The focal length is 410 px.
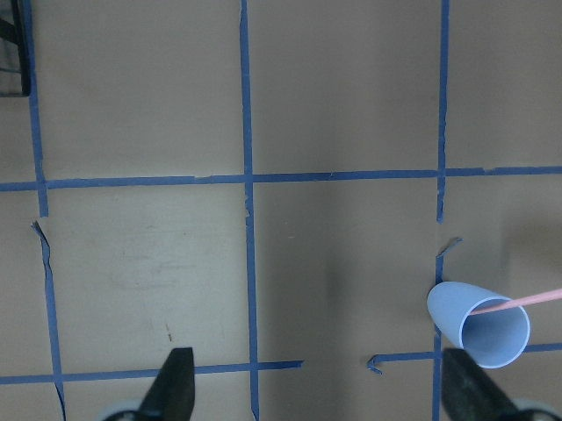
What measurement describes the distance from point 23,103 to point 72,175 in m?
0.096

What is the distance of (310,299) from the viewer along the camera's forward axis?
513mm

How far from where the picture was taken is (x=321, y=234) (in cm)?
50.5

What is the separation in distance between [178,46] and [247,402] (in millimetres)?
446

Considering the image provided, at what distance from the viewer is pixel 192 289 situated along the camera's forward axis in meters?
0.500

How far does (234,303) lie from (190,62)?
0.961ft

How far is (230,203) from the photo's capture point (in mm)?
492

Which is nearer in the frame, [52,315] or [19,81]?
[19,81]

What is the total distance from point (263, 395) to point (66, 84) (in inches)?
17.55

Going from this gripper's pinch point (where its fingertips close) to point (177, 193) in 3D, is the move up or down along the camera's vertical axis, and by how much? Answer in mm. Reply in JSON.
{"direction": "up", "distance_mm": 78}

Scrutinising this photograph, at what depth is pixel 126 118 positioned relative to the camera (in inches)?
18.58

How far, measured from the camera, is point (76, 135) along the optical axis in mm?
469

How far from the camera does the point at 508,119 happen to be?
50.7 cm

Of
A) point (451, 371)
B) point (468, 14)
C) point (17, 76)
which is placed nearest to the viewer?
point (451, 371)

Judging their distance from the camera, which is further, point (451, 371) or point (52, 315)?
point (52, 315)

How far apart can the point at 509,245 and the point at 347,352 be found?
0.827ft

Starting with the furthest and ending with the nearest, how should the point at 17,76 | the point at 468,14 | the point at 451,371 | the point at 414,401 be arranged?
the point at 414,401, the point at 468,14, the point at 17,76, the point at 451,371

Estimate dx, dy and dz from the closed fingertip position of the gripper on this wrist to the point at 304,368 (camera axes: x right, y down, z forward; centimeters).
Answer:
(1.3, 14.6, 36.2)

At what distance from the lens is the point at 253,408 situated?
1.715 feet

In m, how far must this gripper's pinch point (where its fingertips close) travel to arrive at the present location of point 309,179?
0.350

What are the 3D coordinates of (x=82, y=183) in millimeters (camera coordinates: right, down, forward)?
(-237, -31, 476)

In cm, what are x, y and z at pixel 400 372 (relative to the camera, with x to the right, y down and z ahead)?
(15.2, 21.4, 53.3)

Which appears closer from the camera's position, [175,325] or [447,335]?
[447,335]

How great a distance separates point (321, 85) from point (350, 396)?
15.66 inches

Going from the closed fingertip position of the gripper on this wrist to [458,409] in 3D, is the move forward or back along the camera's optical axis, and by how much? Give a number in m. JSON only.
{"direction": "back", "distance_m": 0.029}

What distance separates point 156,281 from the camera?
1.625 feet

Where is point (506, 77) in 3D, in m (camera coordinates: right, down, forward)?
(0.274, -0.164, 0.501)
